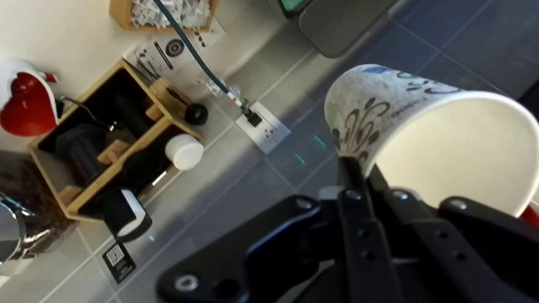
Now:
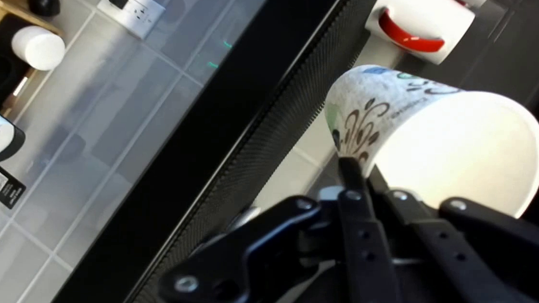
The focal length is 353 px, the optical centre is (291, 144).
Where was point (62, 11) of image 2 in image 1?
[208, 121]
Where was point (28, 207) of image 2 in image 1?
[133, 284]
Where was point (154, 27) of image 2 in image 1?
[278, 147]
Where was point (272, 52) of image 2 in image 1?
hidden
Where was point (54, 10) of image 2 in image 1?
[202, 120]
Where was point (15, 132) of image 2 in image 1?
[145, 217]
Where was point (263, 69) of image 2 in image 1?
hidden
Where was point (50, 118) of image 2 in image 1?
[173, 209]
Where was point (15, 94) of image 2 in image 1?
[153, 184]
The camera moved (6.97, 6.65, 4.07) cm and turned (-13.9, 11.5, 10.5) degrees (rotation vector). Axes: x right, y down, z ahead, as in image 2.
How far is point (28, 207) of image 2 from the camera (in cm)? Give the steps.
In image 1: (133, 284)
Lens distortion: small
With the camera's turn undone = (133, 284) rotated by (13.9, -11.5, -10.5) degrees = (78, 235)
Shift in x = 78 − 28 = 50 px
Pixels from centre = 78 − 291 = -213 px
Depth = (focal length × move right − pixels from centre × move ahead) / shift = (353 × 6.97 − (-213) × 4.07) / 50 = (2460.41 − (-866.91)) / 50 = 3327.32 / 50 = 66.5 cm
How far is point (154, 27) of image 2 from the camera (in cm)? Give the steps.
In image 1: (278, 147)
Lens distortion: small
With the camera's turn undone = (278, 147) rotated by (13.9, -11.5, -10.5) degrees = (197, 68)
Shift in x = 197 − 154 = 43 px
Pixels from centre = 197 − 291 = -94 px
Depth = (focal length × move right − pixels from centre × move ahead) / shift = (353 × 6.97 − (-94) × 4.07) / 43 = (2460.41 − (-382.58)) / 43 = 2842.99 / 43 = 66.1 cm
